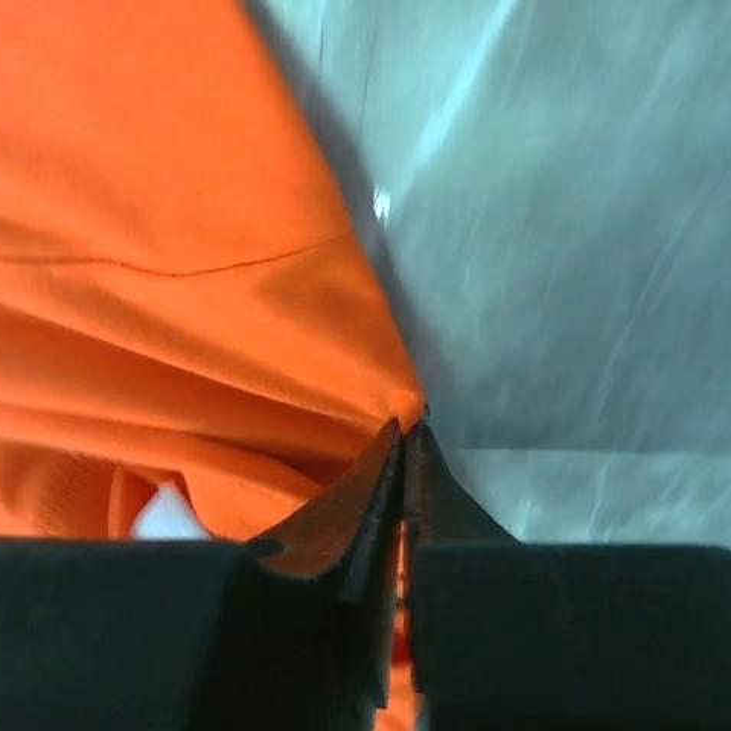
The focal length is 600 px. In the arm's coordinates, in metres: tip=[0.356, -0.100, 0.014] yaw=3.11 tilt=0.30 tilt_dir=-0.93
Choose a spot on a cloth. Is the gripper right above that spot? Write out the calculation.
Cloth: at (160, 311)
Where the gripper would land: (407, 431)
Offset right in the image ≈ -0.056 m
Offset up in the image ≈ 0.033 m
Image right, in the arm's axes = (cos(yaw), sin(yaw)) = (cos(3.11), sin(3.11)) = (-1.000, 0.032)
Image up, in the arm's axes = (-sin(yaw), cos(yaw)) = (-0.032, -1.000)
Move = offset right × image right + offset up × image up = -0.056 × (-1.000, 0.032) + 0.033 × (-0.032, -1.000) = (0.055, -0.035) m
Target = tip + move = (0.356, -0.100) + (0.055, -0.035) = (0.411, -0.135) m
Length of the move = √(0.055² + (-0.035)²) = 0.065 m
Lined up (within 0.02 m)? 0.065 ≥ 0.02, so no
